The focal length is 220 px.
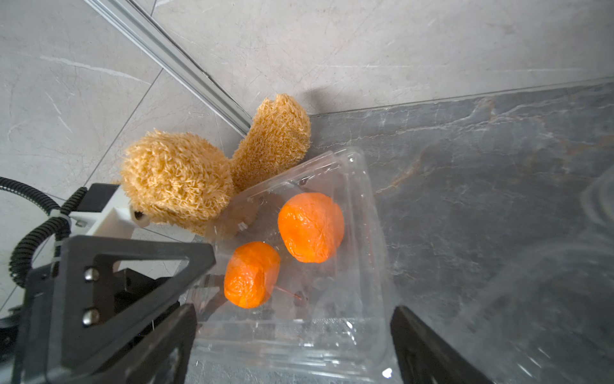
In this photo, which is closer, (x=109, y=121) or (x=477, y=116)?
(x=477, y=116)

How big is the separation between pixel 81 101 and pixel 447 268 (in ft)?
1.66

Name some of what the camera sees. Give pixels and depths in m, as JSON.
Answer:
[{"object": "teddy bear", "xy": [176, 180], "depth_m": 0.148}]

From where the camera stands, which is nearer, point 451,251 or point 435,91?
point 451,251

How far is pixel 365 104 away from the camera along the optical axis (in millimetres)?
266

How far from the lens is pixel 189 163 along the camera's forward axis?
0.15 metres

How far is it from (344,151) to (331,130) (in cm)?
4.4

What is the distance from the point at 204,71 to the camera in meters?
0.41

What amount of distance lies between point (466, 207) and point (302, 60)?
0.733 ft

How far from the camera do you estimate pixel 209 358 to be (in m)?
0.24

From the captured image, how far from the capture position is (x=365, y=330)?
156 millimetres

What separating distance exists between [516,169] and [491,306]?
0.08m

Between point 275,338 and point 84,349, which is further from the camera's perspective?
point 275,338

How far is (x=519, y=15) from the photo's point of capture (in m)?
0.14

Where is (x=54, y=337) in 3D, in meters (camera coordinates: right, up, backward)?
(-0.104, -0.058, -0.092)

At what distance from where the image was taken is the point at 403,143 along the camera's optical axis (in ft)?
0.67

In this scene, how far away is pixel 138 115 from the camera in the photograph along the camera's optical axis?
0.38m

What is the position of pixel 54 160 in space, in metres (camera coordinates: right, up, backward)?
(-0.364, 0.046, -0.324)
